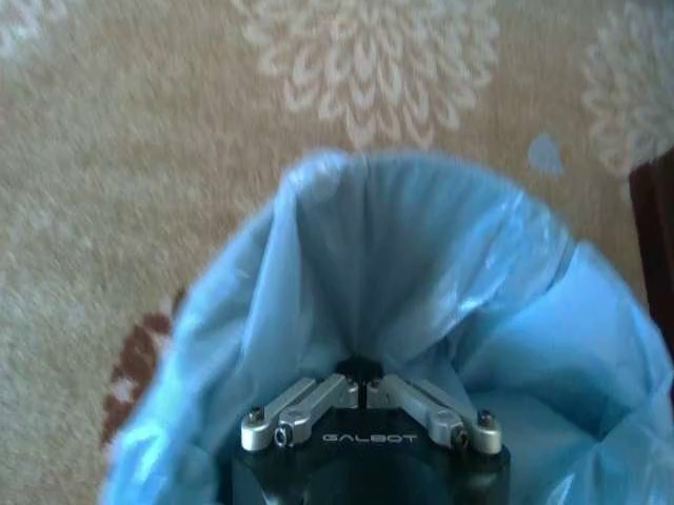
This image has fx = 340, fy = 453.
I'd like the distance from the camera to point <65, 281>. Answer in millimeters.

363 mm

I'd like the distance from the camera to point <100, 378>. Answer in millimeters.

347 mm

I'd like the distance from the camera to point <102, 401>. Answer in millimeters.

343 mm

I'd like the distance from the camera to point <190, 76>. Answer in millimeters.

451 mm

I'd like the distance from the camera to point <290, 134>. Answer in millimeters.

458 mm

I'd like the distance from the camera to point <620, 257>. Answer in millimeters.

509 mm

